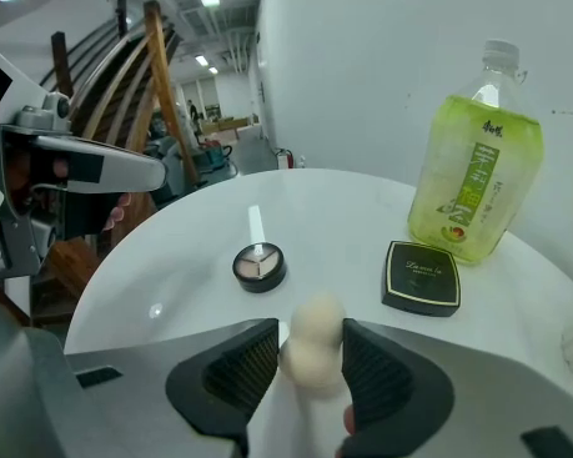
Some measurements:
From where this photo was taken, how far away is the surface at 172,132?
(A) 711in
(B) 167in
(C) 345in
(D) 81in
D
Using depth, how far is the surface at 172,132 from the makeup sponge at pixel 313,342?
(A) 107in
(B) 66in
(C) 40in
A
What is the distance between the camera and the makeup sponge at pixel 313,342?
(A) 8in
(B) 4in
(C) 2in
B
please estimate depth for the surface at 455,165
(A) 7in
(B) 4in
B
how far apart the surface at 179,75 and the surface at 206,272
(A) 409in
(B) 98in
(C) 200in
C
